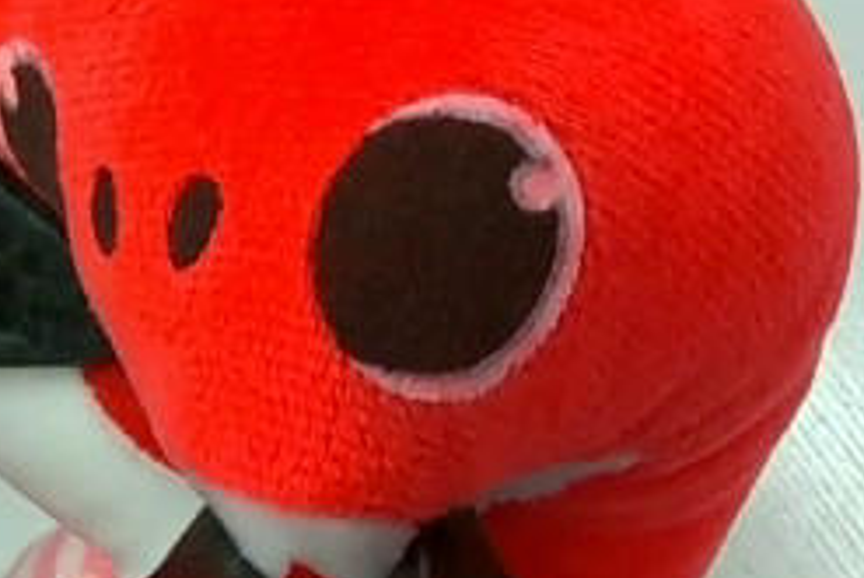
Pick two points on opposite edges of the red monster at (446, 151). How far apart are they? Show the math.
Physical size ≈ 8.1 cm
Edges: (14, 170), (852, 134)
Apparent size = sqrt((852 - 14)^2 + (170 - 134)^2) = 839 px
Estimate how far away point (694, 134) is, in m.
0.12
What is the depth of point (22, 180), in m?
0.14
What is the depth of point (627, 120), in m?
0.12
